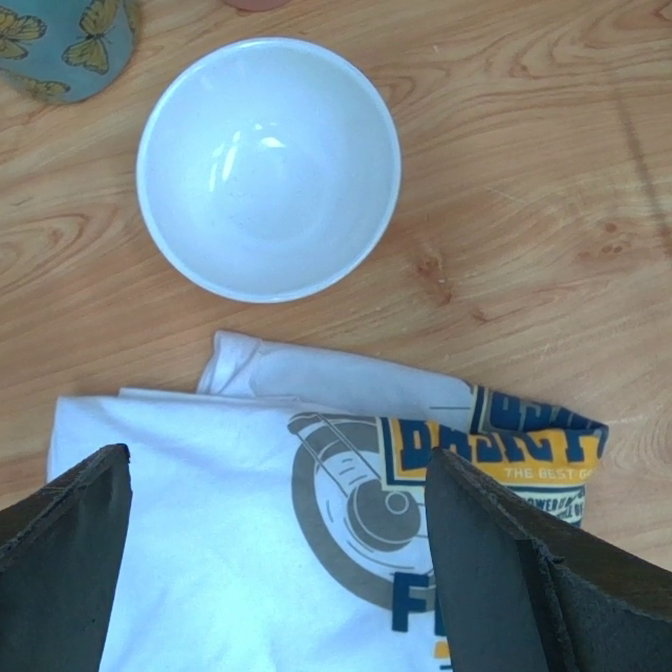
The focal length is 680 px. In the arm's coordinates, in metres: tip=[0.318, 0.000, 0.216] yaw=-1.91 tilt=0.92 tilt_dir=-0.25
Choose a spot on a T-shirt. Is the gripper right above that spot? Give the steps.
T-shirt: at (278, 648)
Spot straight below the gripper: (322, 439)
Gap right in the picture ≈ -0.020 m
Gap up in the picture ≈ -0.102 m
Picture right, in the arm's axes = (cos(yaw), sin(yaw)) = (cos(-1.91), sin(-1.91)) = (-0.333, -0.943)
Picture up, in the arm's axes = (-sin(yaw), cos(yaw)) = (0.943, -0.333)
Move = gap right × picture right + gap up × picture up = -0.020 × (-0.333, -0.943) + (-0.102) × (0.943, -0.333) = (-0.090, 0.053) m
Goal = tip + move = (0.318, 0.000) + (-0.090, 0.053) = (0.228, 0.053) m
Distance to move = √((-0.090)² + 0.053²) = 0.104 m
Lined up (within 0.02 m)? 0.104 ≥ 0.02, so no
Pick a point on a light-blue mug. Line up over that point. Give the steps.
Light-blue mug: at (55, 43)
Spot straight below the gripper: (322, 439)
Gap right in the picture ≈ -0.119 m
Gap up in the picture ≈ 0.176 m
Picture right, in the arm's axes = (cos(yaw), sin(yaw)) = (cos(-1.91), sin(-1.91)) = (-0.333, -0.943)
Picture up, in the arm's axes = (-sin(yaw), cos(yaw)) = (0.943, -0.333)
Move = gap right × picture right + gap up × picture up = -0.119 × (-0.333, -0.943) + 0.176 × (0.943, -0.333) = (0.206, 0.054) m
Goal = tip + move = (0.318, 0.000) + (0.206, 0.054) = (0.524, 0.054) m
Distance to move = √(0.206² + 0.054²) = 0.213 m
Lined up before moving (within 0.02 m)? 0.213 ≥ 0.02, so no
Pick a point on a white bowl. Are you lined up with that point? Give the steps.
White bowl: at (268, 158)
Spot straight below the gripper: (322, 439)
Gap right in the picture ≈ -0.029 m
Gap up in the picture ≈ 0.139 m
Picture right, in the arm's axes = (cos(yaw), sin(yaw)) = (cos(-1.91), sin(-1.91)) = (-0.333, -0.943)
Picture up, in the arm's axes = (-sin(yaw), cos(yaw)) = (0.943, -0.333)
Move = gap right × picture right + gap up × picture up = -0.029 × (-0.333, -0.943) + 0.139 × (0.943, -0.333) = (0.141, -0.019) m
Goal = tip + move = (0.318, 0.000) + (0.141, -0.019) = (0.459, -0.019) m
Distance to move = √(0.141² + (-0.019)²) = 0.142 m
Lined up (within 0.02 m)? 0.142 ≥ 0.02, so no
